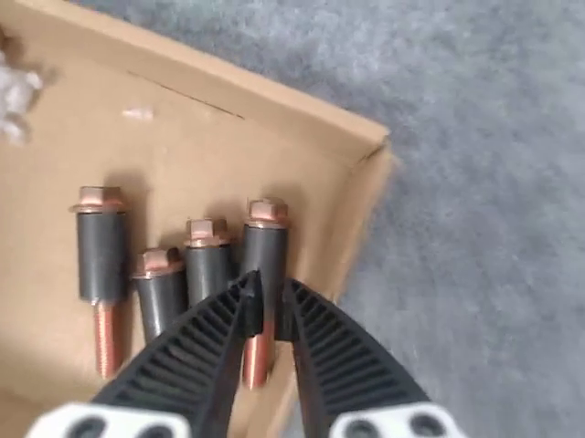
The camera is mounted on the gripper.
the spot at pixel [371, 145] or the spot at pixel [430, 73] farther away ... the spot at pixel [430, 73]
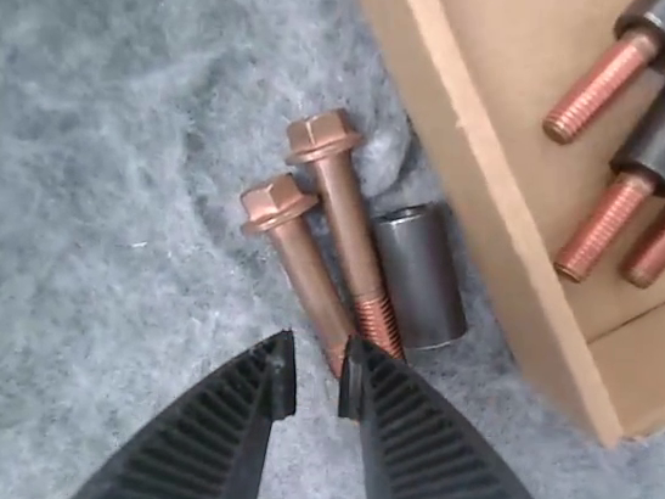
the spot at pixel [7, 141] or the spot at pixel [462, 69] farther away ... the spot at pixel [7, 141]
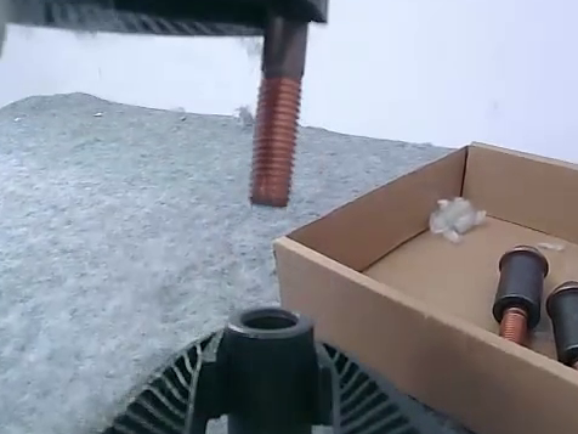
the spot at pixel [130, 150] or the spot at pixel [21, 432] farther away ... the spot at pixel [130, 150]
